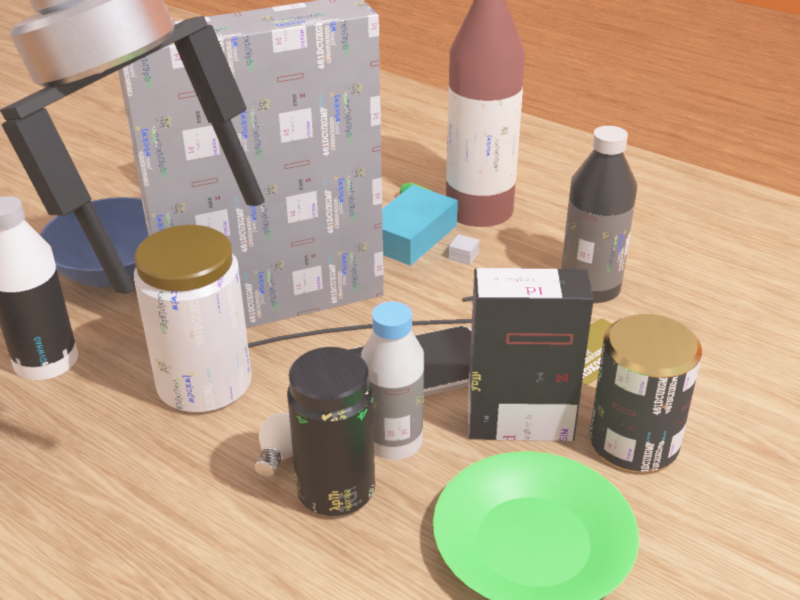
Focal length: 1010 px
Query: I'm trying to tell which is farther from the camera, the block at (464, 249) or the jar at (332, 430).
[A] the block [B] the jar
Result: A
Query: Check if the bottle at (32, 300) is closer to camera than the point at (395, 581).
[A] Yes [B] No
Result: B
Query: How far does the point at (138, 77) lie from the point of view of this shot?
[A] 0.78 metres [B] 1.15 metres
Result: A
